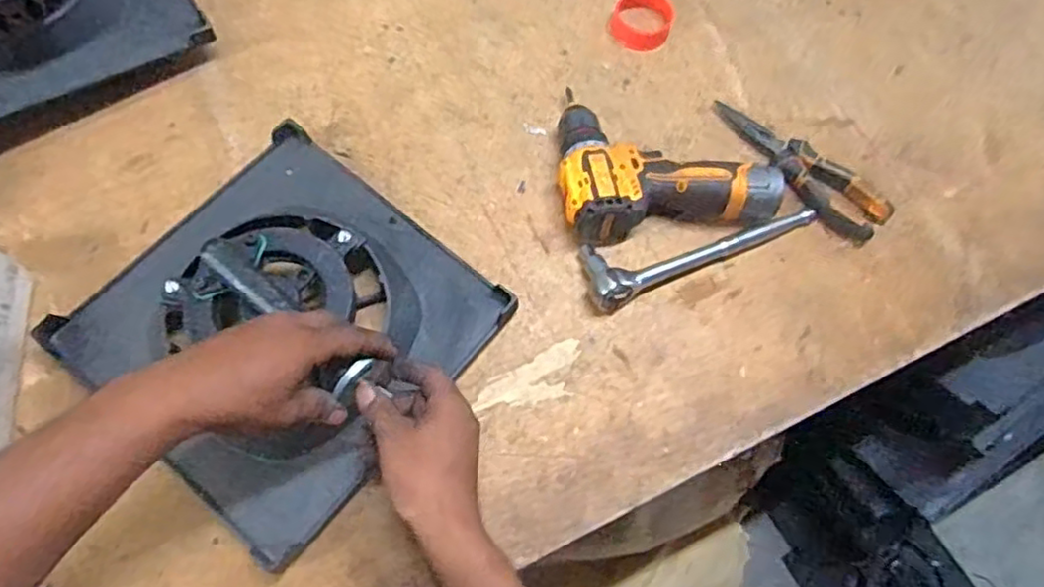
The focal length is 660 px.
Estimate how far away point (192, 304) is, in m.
0.51
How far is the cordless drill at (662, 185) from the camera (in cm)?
66.1
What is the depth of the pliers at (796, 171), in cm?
68.0
